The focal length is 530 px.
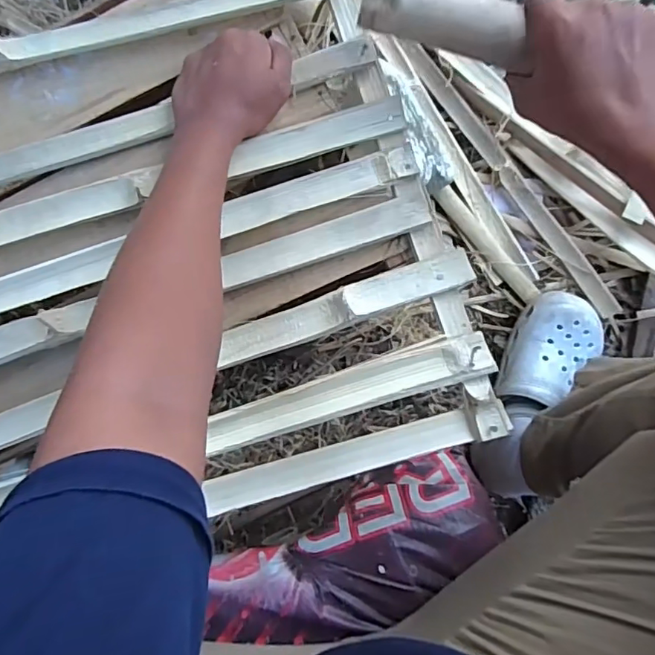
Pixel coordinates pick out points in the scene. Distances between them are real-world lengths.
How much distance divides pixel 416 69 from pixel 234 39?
0.447 m

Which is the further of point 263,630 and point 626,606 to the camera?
point 263,630

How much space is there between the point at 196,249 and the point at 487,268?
534 millimetres

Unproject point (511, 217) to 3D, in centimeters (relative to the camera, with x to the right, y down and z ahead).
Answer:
(26.3, -16.3, 78.1)

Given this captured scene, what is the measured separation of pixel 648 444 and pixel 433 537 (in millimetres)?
225

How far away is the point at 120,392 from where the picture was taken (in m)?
0.282

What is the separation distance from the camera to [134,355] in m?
0.298

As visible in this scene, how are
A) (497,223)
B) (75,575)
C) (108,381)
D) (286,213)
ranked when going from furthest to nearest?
(497,223) → (286,213) → (108,381) → (75,575)

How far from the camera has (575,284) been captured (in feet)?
2.515

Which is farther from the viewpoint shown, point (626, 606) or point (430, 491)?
point (430, 491)

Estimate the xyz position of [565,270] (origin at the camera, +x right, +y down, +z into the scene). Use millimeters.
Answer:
(327, -83, 769)

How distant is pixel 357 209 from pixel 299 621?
0.400 m

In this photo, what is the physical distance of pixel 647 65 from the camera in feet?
1.179

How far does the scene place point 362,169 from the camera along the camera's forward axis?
45.1 cm

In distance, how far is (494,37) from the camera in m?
0.391

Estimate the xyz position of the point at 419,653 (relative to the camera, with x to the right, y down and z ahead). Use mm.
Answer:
(54, 198, 360)

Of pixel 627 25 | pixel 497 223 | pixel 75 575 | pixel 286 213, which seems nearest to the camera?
pixel 75 575

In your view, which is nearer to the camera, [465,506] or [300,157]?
[300,157]

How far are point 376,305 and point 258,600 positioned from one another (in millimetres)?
313

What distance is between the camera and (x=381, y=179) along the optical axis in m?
0.448

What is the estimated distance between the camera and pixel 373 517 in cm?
56.7

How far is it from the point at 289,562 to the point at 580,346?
0.459 meters

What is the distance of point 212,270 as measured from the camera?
0.369 m
